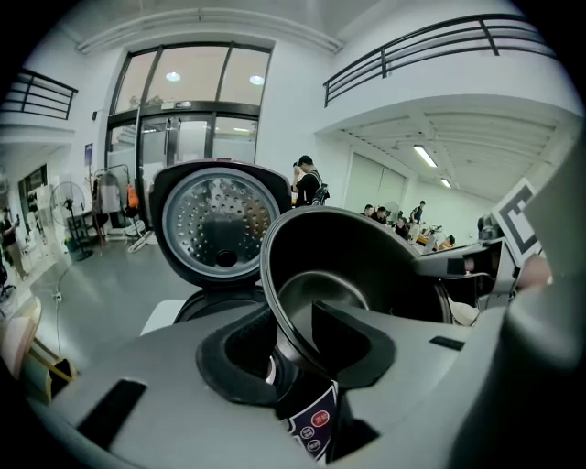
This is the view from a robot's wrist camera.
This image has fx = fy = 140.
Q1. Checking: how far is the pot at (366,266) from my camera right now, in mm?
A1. 179 millimeters.

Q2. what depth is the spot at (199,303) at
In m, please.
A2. 0.252 meters.

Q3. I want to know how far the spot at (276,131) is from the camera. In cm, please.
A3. 239.8 centimeters.

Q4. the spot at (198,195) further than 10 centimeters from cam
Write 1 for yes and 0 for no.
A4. 1

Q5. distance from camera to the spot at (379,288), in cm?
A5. 16.4 centimeters.

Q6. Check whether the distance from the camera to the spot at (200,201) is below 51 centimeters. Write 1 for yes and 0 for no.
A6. 1

